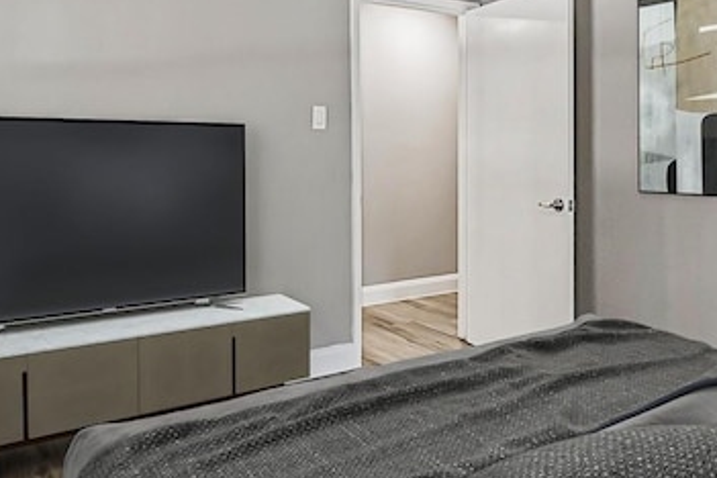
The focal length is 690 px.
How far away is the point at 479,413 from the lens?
1.54 m

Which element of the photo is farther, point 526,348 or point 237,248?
point 237,248

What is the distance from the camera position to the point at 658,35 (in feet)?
10.9

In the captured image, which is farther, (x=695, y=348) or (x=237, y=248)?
(x=237, y=248)

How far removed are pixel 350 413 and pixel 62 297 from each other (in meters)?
1.84

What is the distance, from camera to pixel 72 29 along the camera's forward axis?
9.75 feet

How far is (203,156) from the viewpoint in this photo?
319 centimetres

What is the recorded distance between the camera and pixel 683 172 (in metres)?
3.30

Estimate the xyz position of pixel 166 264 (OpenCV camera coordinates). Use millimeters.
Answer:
(-881, 112, 3143)

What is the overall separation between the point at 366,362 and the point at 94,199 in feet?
6.49

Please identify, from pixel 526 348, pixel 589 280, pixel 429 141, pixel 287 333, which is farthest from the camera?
pixel 429 141

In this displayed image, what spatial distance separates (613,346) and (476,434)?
784mm

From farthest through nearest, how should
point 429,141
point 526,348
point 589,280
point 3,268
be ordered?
point 429,141 → point 589,280 → point 3,268 → point 526,348

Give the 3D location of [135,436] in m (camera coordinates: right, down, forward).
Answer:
(-0.45, 0.39, 1.41)

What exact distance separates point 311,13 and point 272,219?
1.15 meters

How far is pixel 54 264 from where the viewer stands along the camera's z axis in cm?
286

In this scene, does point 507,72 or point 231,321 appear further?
point 507,72

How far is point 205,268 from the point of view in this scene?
325 cm

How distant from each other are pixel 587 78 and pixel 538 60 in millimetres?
286

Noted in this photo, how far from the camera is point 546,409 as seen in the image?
1576 millimetres

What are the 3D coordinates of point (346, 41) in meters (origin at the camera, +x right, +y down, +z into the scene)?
(-0.07, -1.12, 3.81)

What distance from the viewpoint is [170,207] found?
3114 mm

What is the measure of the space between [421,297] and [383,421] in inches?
177
